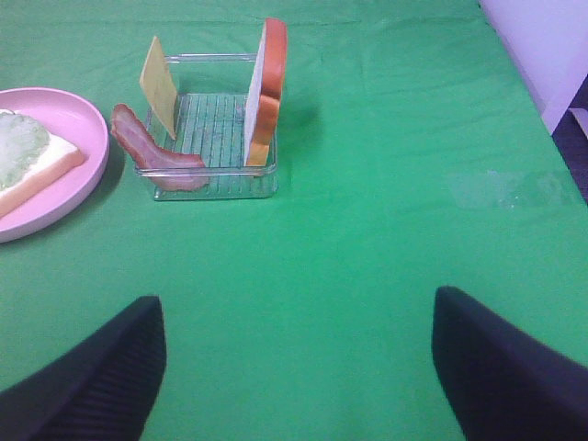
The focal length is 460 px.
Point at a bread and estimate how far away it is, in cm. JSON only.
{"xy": [264, 96], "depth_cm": 41.0}
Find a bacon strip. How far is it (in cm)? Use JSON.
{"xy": [130, 130], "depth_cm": 42.0}
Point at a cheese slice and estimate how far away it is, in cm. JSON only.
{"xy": [62, 155], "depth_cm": 46.9}
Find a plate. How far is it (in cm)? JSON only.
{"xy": [70, 117], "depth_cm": 52.1}
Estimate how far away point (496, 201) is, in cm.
46.7
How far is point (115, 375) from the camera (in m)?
0.089
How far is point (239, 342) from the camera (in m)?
0.369
